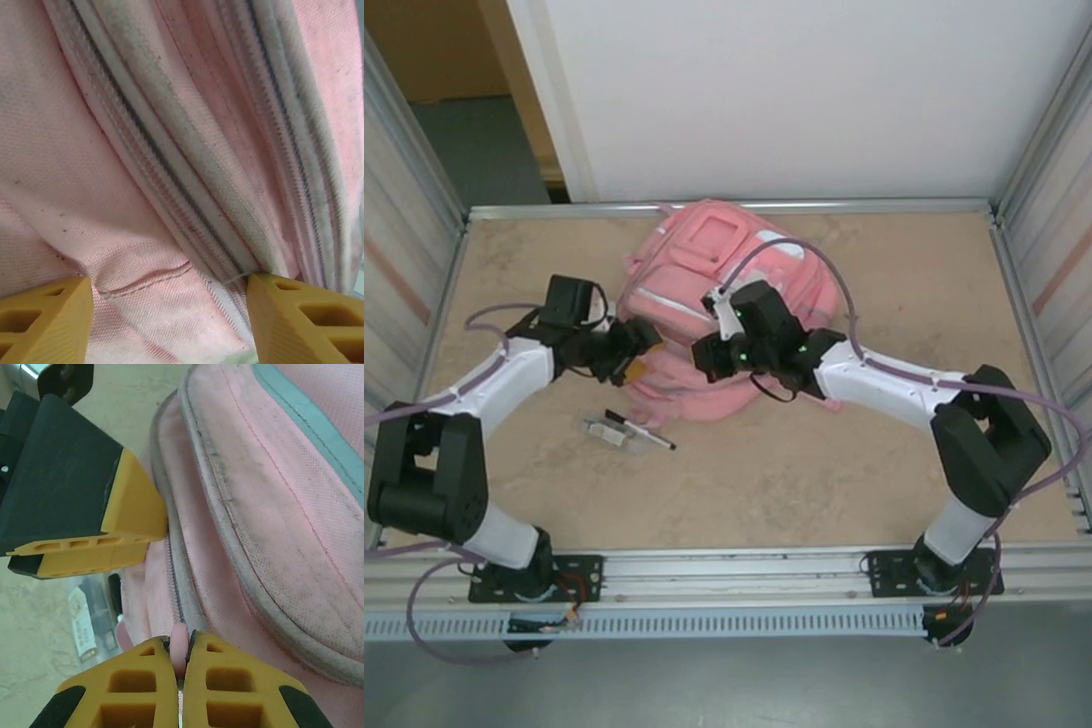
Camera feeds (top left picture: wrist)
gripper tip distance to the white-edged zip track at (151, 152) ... 1.8in
